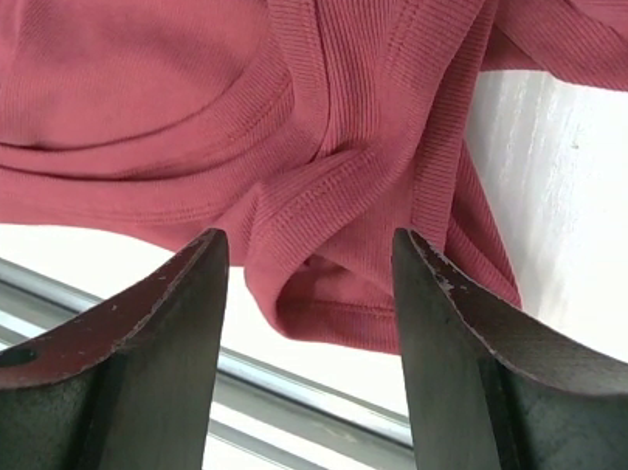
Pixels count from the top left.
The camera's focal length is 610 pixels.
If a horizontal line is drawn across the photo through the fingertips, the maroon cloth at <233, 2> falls above it.
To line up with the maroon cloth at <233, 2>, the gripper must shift left.
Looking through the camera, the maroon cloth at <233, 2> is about 22 centimeters away.
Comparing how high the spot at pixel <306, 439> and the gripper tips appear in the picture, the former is lower.
